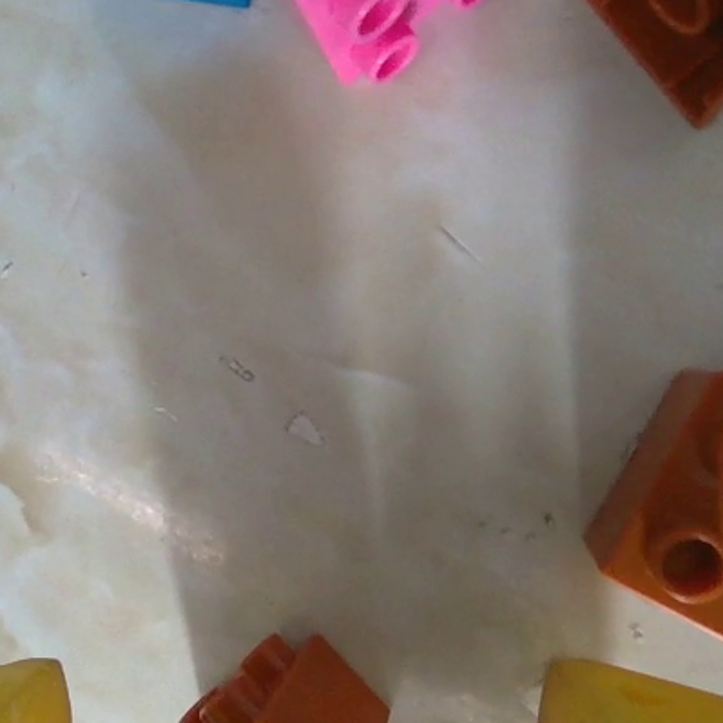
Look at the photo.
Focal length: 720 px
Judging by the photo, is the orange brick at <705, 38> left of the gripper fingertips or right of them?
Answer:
right
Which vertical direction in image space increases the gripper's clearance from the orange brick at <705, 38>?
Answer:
down
